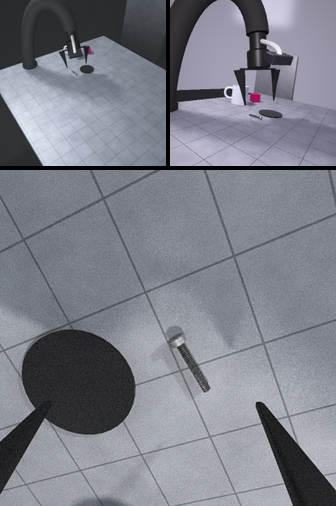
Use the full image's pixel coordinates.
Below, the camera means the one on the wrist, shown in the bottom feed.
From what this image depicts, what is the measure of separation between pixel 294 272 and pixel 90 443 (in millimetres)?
196

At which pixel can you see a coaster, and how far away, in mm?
(79, 381), 201 mm

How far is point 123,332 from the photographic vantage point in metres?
0.187

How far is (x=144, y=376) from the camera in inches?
7.71

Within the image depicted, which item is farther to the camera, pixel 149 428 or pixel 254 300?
pixel 149 428

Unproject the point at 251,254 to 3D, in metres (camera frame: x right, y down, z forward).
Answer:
(0.049, -0.049, 0.157)

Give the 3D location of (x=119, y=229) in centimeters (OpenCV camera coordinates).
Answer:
(-2.9, -6.5, 16.4)

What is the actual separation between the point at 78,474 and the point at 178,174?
0.240 metres

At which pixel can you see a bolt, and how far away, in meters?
(189, 359), 0.177 meters

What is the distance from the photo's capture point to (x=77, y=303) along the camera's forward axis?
18.5 cm

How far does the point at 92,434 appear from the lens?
0.215 metres

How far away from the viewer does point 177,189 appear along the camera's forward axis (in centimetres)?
15.2

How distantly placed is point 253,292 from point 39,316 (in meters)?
0.144

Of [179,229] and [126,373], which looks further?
[126,373]

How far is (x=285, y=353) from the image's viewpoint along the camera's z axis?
174mm

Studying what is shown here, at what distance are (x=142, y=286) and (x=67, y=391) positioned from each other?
9.8 cm

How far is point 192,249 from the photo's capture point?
0.162m

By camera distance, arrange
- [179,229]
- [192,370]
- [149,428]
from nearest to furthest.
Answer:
[179,229], [192,370], [149,428]

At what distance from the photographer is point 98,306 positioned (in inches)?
7.21
